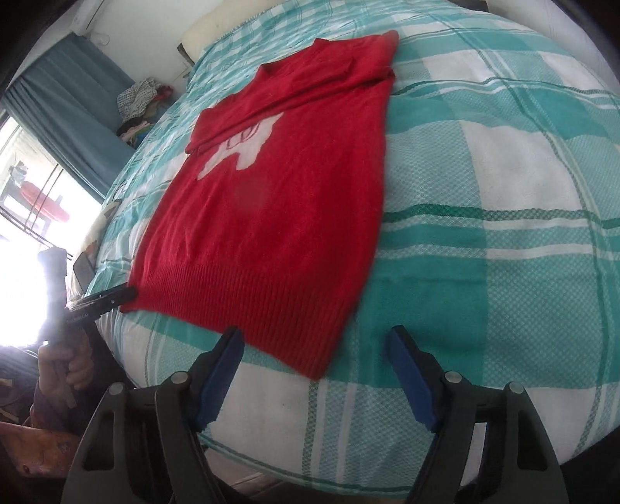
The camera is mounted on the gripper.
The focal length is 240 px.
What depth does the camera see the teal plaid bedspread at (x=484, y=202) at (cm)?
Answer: 9.9
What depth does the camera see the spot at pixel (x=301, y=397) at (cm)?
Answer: 11.3
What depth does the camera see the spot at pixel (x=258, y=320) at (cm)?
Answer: 13.6
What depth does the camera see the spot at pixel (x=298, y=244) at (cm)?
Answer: 13.8
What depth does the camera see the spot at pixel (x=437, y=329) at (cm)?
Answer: 9.5
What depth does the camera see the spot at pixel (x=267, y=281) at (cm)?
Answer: 13.8
